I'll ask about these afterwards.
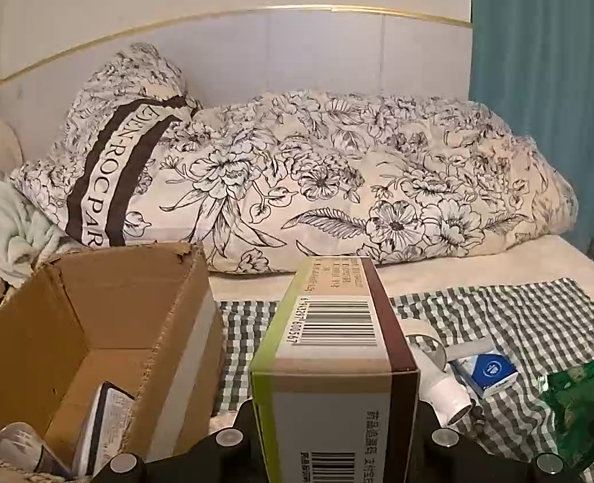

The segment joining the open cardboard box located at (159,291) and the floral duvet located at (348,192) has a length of 0.34 meters.
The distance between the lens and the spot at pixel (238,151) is 0.60 meters.
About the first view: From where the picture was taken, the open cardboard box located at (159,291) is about 0.38 meters away.
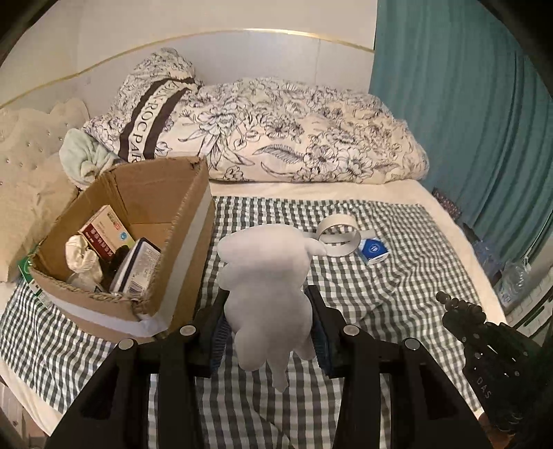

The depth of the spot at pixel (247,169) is 0.53 meters.
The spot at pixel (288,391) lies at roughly 0.21 meters from the camera.
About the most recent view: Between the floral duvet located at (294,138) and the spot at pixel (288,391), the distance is 0.56 meters.
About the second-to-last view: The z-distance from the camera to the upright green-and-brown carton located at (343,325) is 0.08 meters.
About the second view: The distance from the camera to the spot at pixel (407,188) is 0.62 meters.
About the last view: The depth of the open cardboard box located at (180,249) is 0.21 meters.
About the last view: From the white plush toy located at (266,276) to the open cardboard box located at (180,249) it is 0.16 meters.
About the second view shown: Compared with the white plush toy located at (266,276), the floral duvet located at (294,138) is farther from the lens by 0.44 meters.
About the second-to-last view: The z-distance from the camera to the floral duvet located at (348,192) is 0.58 meters.
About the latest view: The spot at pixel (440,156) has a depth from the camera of 1.22 meters.
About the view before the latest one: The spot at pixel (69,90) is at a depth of 1.20 meters.
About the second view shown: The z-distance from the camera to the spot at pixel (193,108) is 0.48 meters.
